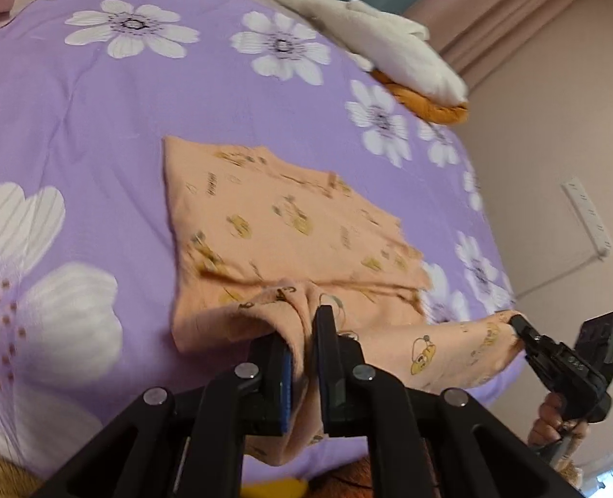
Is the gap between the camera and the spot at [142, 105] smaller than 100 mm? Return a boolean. false
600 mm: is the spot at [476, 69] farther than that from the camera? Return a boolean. true
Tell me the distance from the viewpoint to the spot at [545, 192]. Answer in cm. 105.1 cm
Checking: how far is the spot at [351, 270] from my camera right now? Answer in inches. 13.2 in
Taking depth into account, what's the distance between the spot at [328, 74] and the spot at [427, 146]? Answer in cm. 39.3 cm
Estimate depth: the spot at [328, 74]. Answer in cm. 58.6 cm
